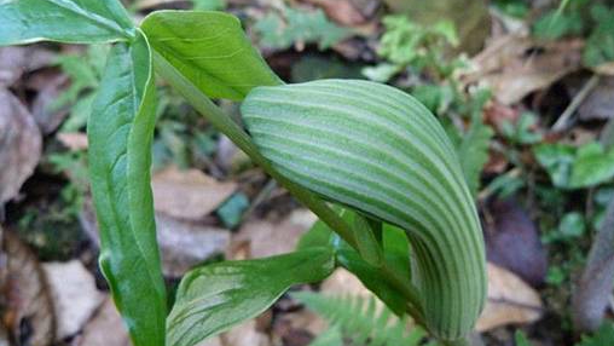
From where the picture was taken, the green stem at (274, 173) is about 0.361 m away.
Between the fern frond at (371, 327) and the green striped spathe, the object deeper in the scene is the fern frond.
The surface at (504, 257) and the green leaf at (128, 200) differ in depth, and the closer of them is the green leaf at (128, 200).
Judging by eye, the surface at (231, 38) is 0.347 m from the camera.
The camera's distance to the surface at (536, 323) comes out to 0.565 m.
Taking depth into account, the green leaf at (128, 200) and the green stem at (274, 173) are 0.055 m apart.
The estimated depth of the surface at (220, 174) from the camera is 0.660 m.
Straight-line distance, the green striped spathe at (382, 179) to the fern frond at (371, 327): 0.193 m.
